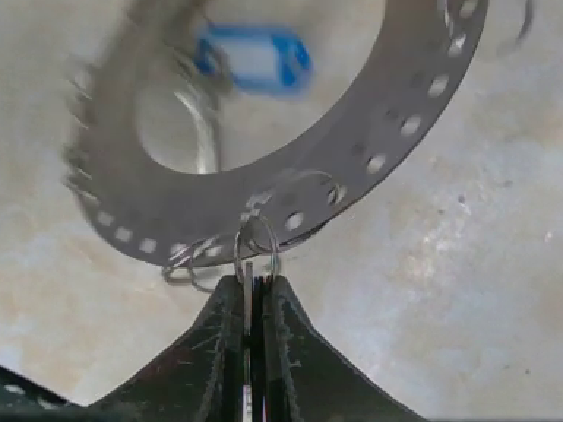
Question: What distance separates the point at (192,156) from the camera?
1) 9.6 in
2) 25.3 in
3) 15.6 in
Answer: 1

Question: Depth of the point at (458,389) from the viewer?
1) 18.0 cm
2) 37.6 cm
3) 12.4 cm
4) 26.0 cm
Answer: 4

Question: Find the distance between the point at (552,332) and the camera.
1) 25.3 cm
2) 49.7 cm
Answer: 1

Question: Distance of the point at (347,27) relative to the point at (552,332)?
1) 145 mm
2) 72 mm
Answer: 1

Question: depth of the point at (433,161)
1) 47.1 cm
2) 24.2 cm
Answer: 2

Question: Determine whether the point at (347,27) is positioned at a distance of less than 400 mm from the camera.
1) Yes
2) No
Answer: 1

